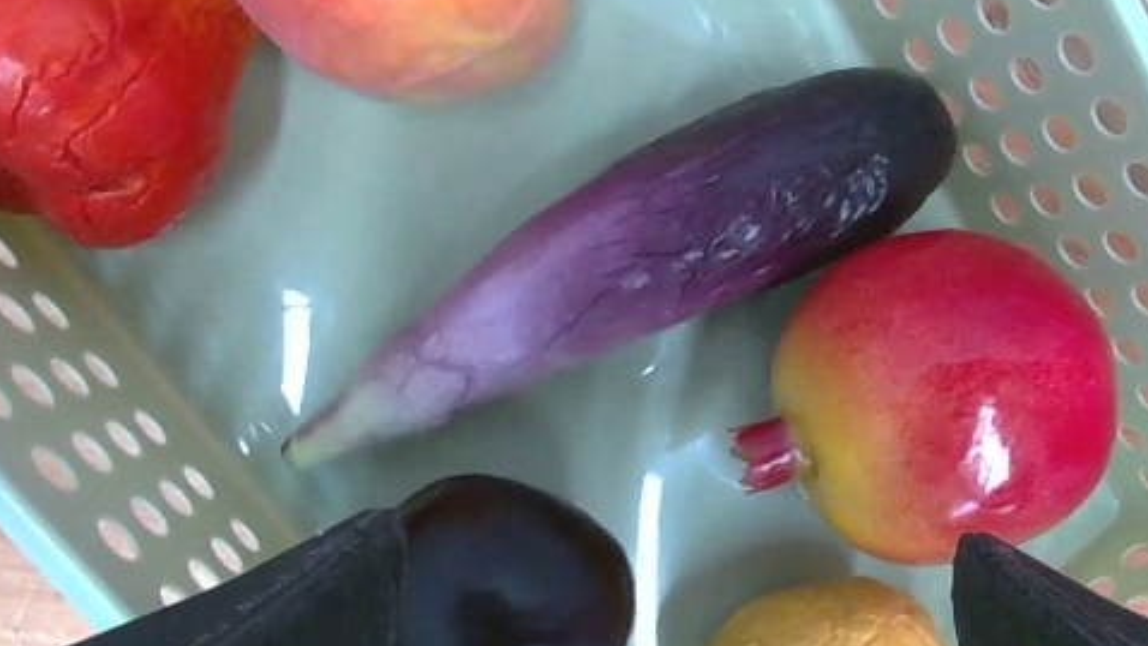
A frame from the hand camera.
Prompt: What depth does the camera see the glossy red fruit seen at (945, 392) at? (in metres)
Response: 0.185 m.

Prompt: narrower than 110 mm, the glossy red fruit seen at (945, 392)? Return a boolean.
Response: True

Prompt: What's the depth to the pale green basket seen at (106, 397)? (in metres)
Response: 0.183 m.

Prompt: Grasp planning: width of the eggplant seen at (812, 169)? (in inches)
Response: 1.4 in.

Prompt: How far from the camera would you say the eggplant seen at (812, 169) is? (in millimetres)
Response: 203 mm.

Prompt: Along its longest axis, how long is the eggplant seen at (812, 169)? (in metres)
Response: 0.150 m.

